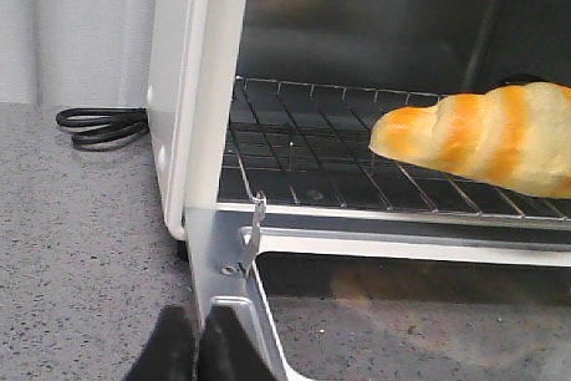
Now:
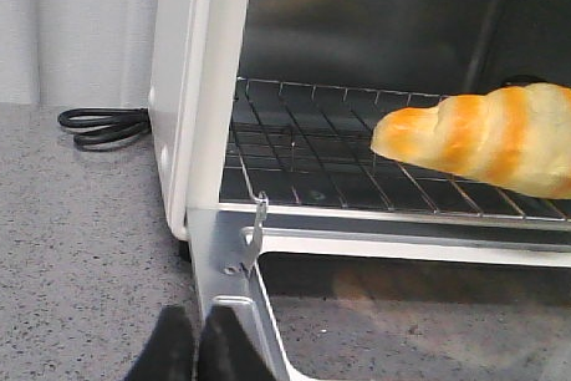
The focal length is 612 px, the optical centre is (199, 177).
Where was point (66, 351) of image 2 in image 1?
[63, 352]
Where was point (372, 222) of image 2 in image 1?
[371, 221]
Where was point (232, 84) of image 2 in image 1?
[230, 83]
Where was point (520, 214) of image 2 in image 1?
[519, 214]
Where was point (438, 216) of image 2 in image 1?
[437, 215]
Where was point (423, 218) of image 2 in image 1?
[422, 218]
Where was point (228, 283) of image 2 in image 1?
[226, 283]
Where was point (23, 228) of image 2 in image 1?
[20, 228]
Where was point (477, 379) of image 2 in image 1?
[475, 379]
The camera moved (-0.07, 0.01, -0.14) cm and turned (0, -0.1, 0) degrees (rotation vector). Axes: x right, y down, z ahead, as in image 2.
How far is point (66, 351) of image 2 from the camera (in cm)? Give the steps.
In image 1: (63, 352)
Lens distortion: small
Corrected for the turn = (63, 352) rotated by (0, 0.1, 0) degrees = (64, 352)
Disparity in x = 64 - 66 = -2 px, too small to triangulate
Depth ≈ 28.9 cm
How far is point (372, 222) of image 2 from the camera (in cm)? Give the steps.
In image 1: (371, 221)
Lens distortion: small
Corrected for the turn = (371, 221) rotated by (0, 0.1, 0) degrees = (372, 221)
Disparity in y = 221 - 222 = -1 px, too small to triangulate
Depth ≈ 35.2 cm
